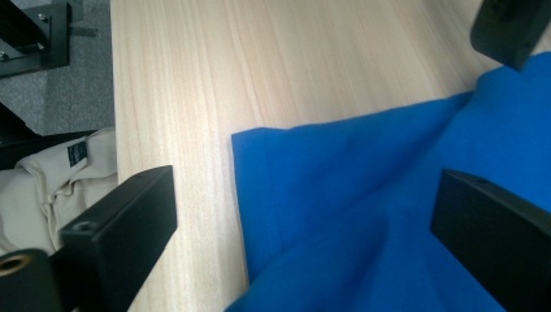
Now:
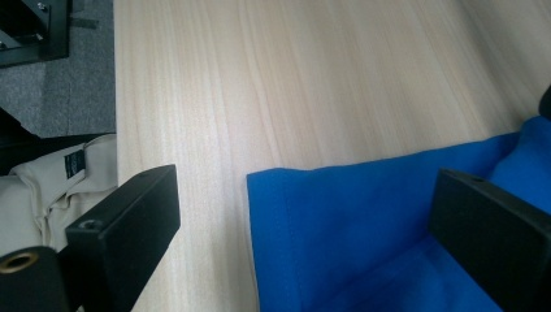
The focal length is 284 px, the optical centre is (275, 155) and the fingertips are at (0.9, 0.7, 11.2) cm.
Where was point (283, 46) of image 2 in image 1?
[265, 24]
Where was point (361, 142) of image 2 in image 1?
[335, 103]
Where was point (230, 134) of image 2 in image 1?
[217, 101]
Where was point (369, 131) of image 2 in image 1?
[342, 94]
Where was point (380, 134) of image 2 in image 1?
[352, 96]
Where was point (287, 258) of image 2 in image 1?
[269, 204]
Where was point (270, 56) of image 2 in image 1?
[253, 33]
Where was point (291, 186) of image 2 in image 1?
[272, 142]
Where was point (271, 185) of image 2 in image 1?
[254, 142]
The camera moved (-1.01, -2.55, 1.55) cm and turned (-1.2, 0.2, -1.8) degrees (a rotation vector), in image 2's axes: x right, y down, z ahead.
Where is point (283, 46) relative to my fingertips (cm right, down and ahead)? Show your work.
Same point in image 1: (265, 24)
Lens distortion: small
Corrected for the turn = (265, 24) rotated by (1.2, -0.2, 1.8) degrees = (268, 16)
Parallax in y = 16 - 46 = -30 px
Pixels from centre = 16 - 155 = -139 px
Depth = (focal length * move down - pixels from centre * move ahead) / parallax = (284 * (-2.55) - (-139) * 1.55) / (-30) = (-724.2 - (-215.45)) / (-30) = -508.75 / (-30) = 17.0 cm
Right of the camera = (x - centre x) * depth / focal length = (283 - 275) * 17.0 / 284 = 0.5 cm
Down from the camera = (y - centre y) * depth / focal length = (46 - 155) * 17.0 / 284 = -6.5 cm
Offset = (right, down, depth) - fingertips = (0.5, -6.5, 17.0) - (0.9, 0.7, 11.2) = (-0.4, -7.2, 5.8) cm
Is that point where the fingertips would close? no
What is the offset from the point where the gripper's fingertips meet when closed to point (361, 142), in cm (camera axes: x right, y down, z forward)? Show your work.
Same point in image 1: (335, 103)
Lens distortion: small
Corrected for the turn = (335, 103) rotated by (1.2, -0.2, 1.8) degrees = (336, 99)
Parallax in y = 99 - 142 = -43 px
Pixels from centre = 99 - 155 = -56 px
Depth = (focal length * move down - pixels from centre * move ahead) / parallax = (284 * (-2.55) - (-56) * 1.55) / (-43) = (-724.2 - (-86.8)) / (-43) = -637.4 / (-43) = 14.8 cm
Right of the camera = (x - centre x) * depth / focal length = (361 - 275) * 14.8 / 284 = 4.5 cm
Down from the camera = (y - centre y) * depth / focal length = (142 - 155) * 14.8 / 284 = -0.7 cm
Offset = (right, down, depth) - fingertips = (4.5, -0.7, 14.8) - (0.9, 0.7, 11.2) = (3.6, -1.4, 3.6) cm
Is that point where the fingertips would close? no
